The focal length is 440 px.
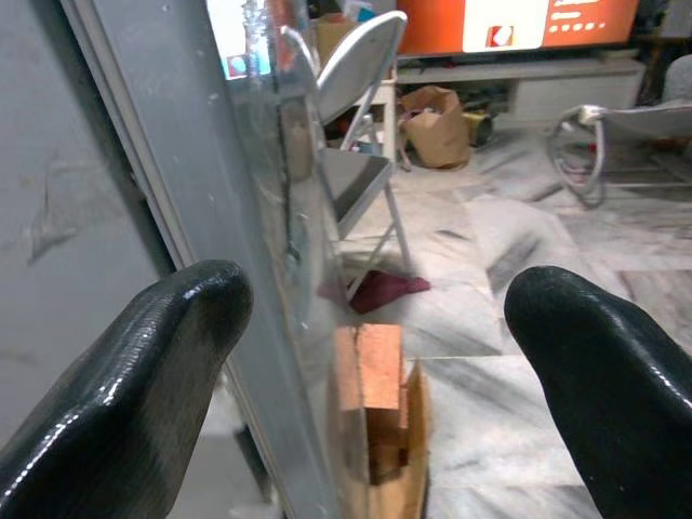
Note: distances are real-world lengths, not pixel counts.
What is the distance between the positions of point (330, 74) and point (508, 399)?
0.76 meters

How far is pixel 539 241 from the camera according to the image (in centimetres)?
141.3

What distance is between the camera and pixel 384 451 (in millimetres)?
832

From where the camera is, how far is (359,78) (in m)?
0.89

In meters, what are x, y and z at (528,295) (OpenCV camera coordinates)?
(0.039, 0.008, 0.096)

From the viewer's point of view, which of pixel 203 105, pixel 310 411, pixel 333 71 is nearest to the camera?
pixel 203 105

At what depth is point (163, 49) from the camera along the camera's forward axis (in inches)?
5.29

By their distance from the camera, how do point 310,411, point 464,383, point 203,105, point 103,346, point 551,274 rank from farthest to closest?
point 464,383, point 310,411, point 203,105, point 551,274, point 103,346

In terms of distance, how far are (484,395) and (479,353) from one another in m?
0.12

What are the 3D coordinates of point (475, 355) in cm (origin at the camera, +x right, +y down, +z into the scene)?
(30.2, 23.2, 106.5)

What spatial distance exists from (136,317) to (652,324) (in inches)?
3.23

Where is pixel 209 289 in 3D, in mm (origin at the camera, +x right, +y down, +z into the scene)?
(-27, 6, 85)

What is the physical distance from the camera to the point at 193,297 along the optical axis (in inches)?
3.09

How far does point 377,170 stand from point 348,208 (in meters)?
0.19

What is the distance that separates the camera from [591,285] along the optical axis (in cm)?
8.4

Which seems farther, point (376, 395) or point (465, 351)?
point (465, 351)

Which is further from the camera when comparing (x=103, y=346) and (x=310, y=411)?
(x=310, y=411)

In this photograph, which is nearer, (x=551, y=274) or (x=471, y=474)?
(x=551, y=274)

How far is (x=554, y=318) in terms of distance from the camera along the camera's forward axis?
0.09m

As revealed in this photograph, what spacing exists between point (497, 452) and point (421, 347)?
30.1 centimetres

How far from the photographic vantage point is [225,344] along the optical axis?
93mm

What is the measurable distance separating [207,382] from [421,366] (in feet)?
3.32

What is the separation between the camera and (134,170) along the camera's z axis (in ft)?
0.51
